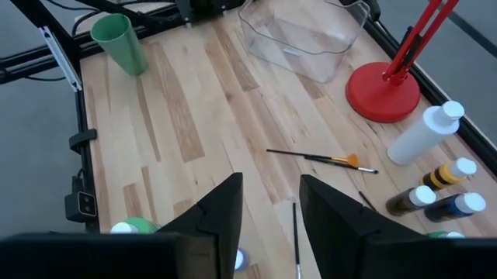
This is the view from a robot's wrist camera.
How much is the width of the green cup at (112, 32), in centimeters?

About 7.7 cm

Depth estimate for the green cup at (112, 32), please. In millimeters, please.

About 573 mm

